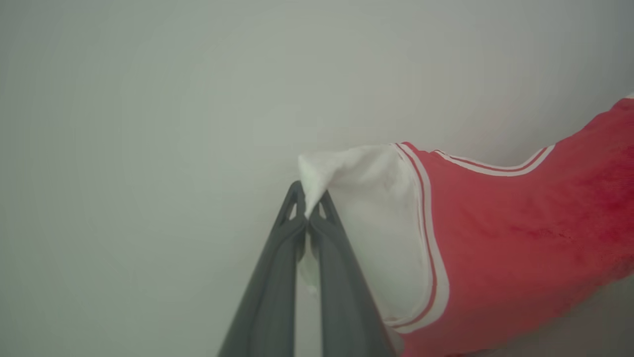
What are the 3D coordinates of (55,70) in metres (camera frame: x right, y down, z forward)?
(-0.226, -0.089, 0.198)

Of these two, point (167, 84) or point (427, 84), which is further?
point (427, 84)

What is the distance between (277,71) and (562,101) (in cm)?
34.2

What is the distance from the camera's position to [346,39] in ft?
0.734

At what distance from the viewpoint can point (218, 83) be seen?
22.4cm

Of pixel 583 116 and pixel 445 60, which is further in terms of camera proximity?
pixel 583 116

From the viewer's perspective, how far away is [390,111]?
0.257m

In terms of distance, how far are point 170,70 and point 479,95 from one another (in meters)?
0.321

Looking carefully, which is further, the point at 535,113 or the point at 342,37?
the point at 535,113

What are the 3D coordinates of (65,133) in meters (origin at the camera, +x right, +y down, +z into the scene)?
(-0.235, -0.037, 0.218)

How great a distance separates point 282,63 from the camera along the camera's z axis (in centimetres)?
22.4

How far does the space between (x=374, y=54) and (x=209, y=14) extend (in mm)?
152

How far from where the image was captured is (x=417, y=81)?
9.80 inches

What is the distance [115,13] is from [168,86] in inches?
2.69

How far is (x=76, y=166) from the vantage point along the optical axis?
9.12 inches

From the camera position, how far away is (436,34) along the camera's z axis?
0.233 m

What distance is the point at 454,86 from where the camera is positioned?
0.259m
